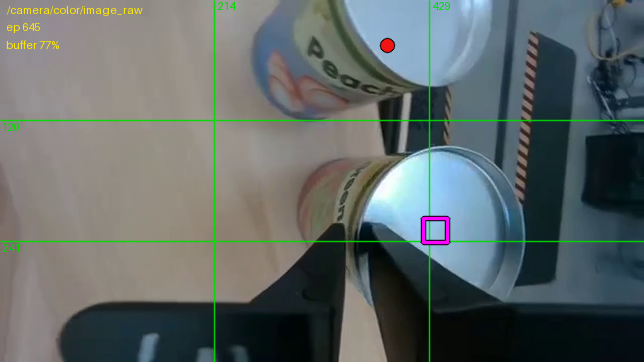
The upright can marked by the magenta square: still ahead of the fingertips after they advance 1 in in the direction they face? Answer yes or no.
No
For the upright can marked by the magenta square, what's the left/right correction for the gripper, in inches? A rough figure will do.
1 in to the right, roughly.
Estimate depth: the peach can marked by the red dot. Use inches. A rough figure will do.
Roughly 4 in from the viewpoint.
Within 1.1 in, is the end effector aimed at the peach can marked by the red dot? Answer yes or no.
No
